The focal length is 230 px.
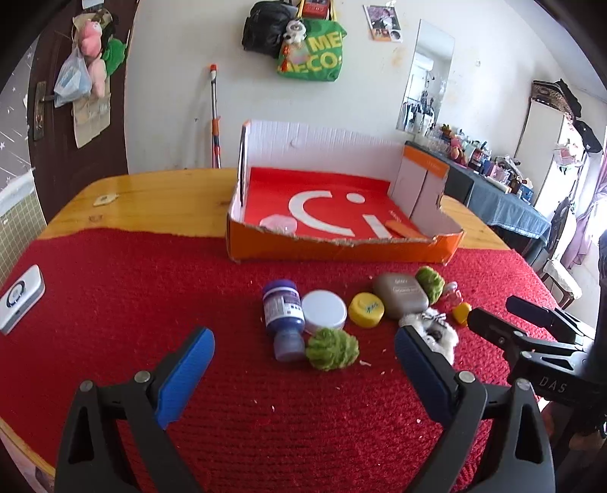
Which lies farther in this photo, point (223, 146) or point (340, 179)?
point (223, 146)

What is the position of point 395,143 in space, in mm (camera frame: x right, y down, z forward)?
(162, -214, 351)

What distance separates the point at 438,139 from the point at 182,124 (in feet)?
5.098

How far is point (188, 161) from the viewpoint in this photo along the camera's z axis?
48.12 inches

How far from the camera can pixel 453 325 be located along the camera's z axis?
19.3 cm

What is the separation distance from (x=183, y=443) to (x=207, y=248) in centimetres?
18.3

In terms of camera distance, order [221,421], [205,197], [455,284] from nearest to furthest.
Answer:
1. [221,421]
2. [455,284]
3. [205,197]

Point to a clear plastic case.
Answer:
(279,224)

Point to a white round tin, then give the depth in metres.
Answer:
(325,309), 0.178 metres

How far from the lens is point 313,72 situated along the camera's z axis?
865 millimetres

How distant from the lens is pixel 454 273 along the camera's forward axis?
26.1 cm

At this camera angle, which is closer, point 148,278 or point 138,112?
point 148,278

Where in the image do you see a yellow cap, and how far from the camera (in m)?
[366,310], 0.181 m

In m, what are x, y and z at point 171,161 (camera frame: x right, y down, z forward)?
(-0.840, -0.646, 1.196)

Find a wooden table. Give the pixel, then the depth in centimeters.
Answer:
(159, 197), 30.9 centimeters

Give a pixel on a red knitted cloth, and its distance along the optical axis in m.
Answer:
[152, 296], 0.169 m

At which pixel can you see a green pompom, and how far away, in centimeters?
(333, 349), 13.7 centimeters

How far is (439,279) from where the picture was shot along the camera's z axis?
209 millimetres

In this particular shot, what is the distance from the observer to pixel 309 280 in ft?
0.704

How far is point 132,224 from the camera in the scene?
0.246 m

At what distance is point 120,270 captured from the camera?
18.0cm

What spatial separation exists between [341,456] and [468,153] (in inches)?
64.21

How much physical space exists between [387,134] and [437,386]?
152.6 cm
